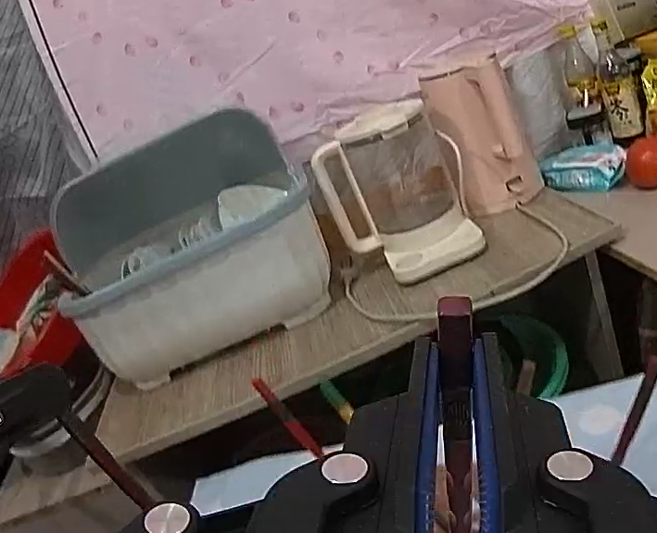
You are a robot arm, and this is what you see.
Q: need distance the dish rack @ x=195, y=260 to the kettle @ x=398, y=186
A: 30.4 centimetres
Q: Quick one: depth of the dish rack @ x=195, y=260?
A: 74.5 centimetres
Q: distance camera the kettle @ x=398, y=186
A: 81.1 centimetres
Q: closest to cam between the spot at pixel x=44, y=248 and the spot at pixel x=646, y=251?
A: the spot at pixel x=646, y=251
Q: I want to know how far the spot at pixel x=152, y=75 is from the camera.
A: 92.0 centimetres
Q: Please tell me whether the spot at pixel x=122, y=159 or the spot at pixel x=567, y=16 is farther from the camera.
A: the spot at pixel x=567, y=16
